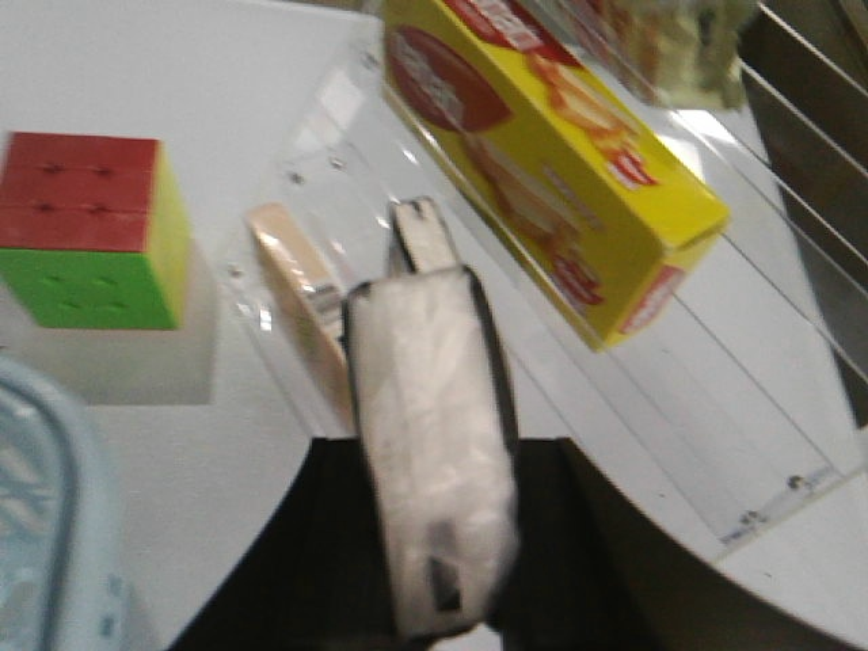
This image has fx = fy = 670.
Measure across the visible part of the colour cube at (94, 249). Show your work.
True size ≈ 12.3 cm
Edges: (93, 328), (96, 136)
Size in pixels = √((96 - 93)² + (328 - 136)²) = 192 px
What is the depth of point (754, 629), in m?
0.071
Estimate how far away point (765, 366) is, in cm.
52.3
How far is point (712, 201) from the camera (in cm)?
26.6
